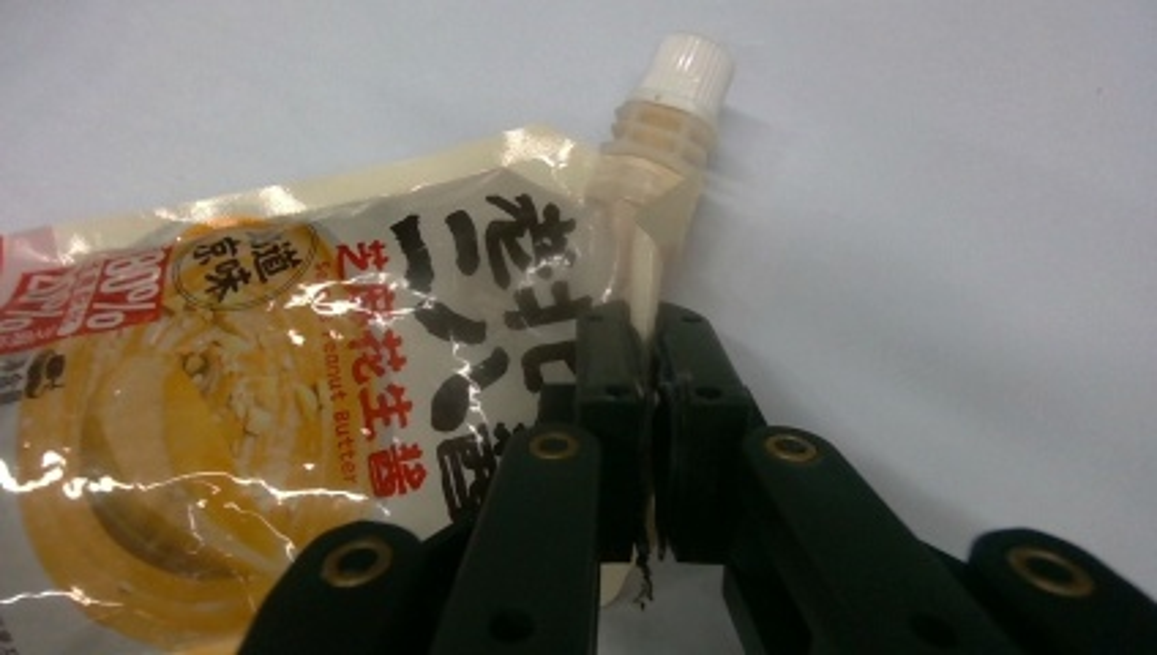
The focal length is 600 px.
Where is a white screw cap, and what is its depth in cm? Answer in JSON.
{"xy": [686, 85], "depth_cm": 10.0}
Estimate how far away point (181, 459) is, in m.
0.089
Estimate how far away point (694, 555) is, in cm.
7.5
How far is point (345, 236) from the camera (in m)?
0.111
